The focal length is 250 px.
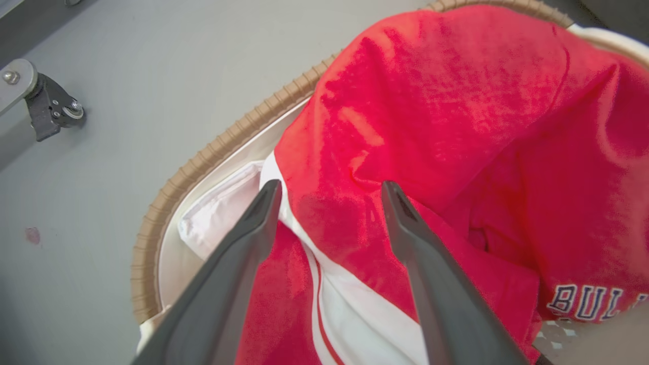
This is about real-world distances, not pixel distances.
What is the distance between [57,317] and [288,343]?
34.2cm

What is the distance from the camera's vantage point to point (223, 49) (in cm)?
31.1

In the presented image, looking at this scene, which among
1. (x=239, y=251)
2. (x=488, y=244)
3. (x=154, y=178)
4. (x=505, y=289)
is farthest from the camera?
(x=154, y=178)

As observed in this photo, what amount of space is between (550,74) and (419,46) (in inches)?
2.45

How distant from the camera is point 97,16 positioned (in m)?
0.33

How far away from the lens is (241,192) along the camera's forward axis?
161 millimetres

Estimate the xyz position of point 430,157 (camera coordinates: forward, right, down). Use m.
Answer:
(0.148, 0.063, -0.010)

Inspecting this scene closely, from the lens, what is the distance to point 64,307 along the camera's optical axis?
27.1 cm

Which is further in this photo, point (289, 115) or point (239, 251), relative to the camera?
point (289, 115)

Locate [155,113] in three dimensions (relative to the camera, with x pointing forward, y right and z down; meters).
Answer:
(0.301, -0.211, -0.075)

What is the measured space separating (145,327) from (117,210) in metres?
0.24

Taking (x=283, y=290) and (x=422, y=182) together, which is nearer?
(x=283, y=290)

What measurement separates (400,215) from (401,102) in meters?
0.07

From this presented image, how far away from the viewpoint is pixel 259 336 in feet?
0.40

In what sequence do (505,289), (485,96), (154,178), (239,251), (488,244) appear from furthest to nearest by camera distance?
(154,178), (488,244), (505,289), (485,96), (239,251)

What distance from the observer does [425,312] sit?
0.07 meters

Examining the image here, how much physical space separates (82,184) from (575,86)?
45.7 cm

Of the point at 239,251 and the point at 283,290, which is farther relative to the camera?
the point at 283,290

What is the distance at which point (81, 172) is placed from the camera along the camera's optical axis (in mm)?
294

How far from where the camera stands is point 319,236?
0.448 feet

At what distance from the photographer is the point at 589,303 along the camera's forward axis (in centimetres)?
13.4

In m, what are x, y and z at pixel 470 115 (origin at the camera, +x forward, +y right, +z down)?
(0.128, 0.076, -0.031)

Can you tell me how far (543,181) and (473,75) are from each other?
7.2 cm
